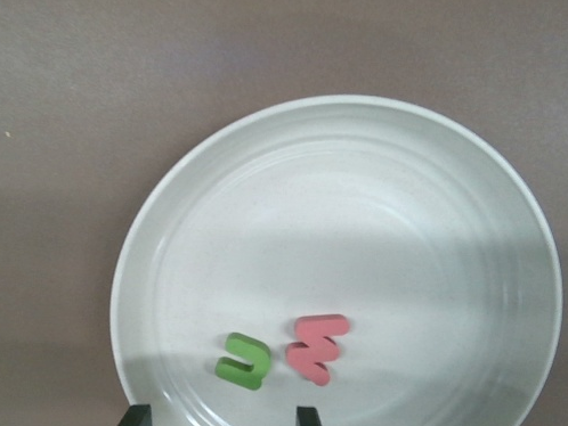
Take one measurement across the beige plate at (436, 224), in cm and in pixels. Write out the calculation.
Real size ≈ 19.5 cm
Edge pixels: (112, 344), (557, 255)
Size in pixels = √((557 − 112)² + (344 − 255)²) = 454 px
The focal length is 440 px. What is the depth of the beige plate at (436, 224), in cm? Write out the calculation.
Distance = focal length × real size / size in pixels = 440 × 19.5 / 454 = 18.9 cm
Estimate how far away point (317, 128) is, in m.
0.184
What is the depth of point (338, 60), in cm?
19.2
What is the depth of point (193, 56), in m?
0.192
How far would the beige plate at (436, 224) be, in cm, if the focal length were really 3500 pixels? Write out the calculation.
Distance = focal length × real size / size in pixels = 3500 × 19.5 / 454 = 150.3 cm
